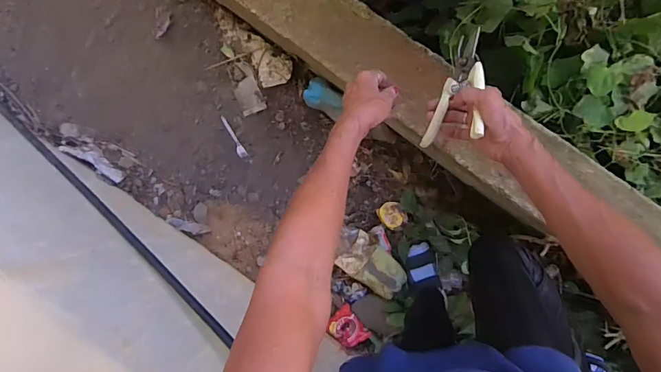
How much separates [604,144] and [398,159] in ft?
1.61

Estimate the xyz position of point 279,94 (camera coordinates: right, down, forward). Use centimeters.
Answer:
(-14.4, -25.8, 117.3)

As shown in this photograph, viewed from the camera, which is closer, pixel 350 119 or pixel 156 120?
pixel 350 119

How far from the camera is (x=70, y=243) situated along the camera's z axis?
33.74 inches

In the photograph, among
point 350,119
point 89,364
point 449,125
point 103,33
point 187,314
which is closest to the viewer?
point 350,119

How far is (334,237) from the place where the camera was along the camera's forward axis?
382 millimetres

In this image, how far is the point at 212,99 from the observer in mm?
1177

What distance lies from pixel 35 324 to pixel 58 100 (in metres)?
0.80

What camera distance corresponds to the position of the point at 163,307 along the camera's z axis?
823 millimetres

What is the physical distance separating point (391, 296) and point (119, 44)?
105.0cm

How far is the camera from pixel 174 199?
1220 millimetres

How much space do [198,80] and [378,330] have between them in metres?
0.88

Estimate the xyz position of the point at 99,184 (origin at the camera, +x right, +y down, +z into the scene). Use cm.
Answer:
(-64.8, -0.3, 117.1)

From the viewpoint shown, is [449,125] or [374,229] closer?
[449,125]

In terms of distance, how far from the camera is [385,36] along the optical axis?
3.033 ft

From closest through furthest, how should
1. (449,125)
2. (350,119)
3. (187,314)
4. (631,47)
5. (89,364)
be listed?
(350,119)
(449,125)
(89,364)
(187,314)
(631,47)

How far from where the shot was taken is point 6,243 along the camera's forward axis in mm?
763

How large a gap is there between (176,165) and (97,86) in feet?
1.04

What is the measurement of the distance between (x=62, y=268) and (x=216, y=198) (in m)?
0.49

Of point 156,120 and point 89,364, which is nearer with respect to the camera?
point 89,364

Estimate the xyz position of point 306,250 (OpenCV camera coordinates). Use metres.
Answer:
(-0.020, 0.054, 0.343)

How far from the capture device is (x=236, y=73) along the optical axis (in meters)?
1.16

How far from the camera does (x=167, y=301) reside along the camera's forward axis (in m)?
0.84
